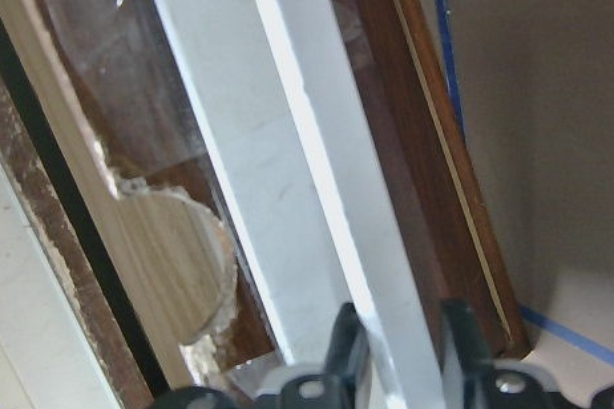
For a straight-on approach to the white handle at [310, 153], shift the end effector 2cm to the left and 5cm up.
